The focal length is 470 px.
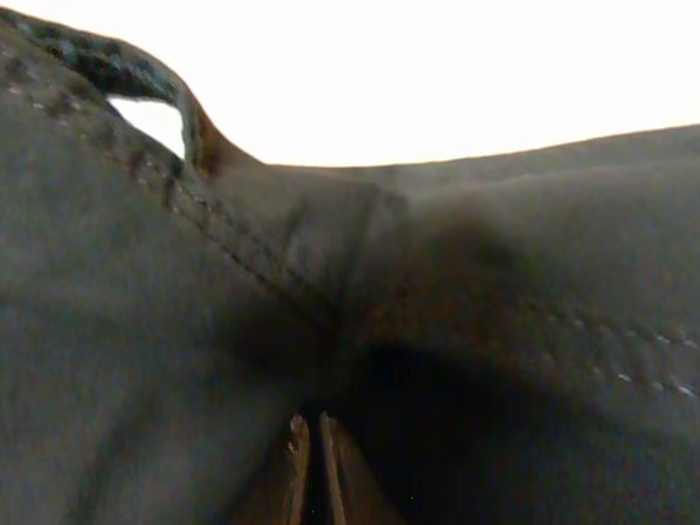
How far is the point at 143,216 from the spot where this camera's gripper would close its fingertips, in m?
0.071

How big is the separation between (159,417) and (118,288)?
0.036 m

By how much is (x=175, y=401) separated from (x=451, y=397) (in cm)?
7.0

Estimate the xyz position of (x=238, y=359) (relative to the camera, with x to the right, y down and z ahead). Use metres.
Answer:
(-0.029, 0.025, 0.120)

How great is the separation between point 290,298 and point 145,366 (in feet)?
0.140

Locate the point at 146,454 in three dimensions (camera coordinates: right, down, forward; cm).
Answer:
(-5.4, 5.1, 12.1)

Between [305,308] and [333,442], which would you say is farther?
[305,308]

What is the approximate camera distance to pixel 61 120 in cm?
12.0

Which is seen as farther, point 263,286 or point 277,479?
point 263,286

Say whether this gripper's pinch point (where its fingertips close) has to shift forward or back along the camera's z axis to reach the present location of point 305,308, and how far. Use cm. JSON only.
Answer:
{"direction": "forward", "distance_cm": 2.5}

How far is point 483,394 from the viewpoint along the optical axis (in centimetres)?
10.2

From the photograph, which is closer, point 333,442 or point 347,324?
point 333,442

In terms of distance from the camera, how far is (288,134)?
0.208 meters

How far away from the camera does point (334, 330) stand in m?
0.123

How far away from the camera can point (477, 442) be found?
10.2cm

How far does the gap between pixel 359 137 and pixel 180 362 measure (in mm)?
101

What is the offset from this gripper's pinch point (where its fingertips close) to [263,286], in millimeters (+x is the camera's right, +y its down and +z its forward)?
(-16, -29, 22)

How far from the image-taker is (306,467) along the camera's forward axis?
0.070 meters

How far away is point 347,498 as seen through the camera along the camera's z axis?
0.061 m

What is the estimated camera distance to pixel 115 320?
0.395ft

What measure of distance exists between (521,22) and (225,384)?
0.134m

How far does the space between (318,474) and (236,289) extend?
54 mm

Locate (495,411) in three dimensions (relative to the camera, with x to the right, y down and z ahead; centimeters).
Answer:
(3.0, 3.1, 10.0)

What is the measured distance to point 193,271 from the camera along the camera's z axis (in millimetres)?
117
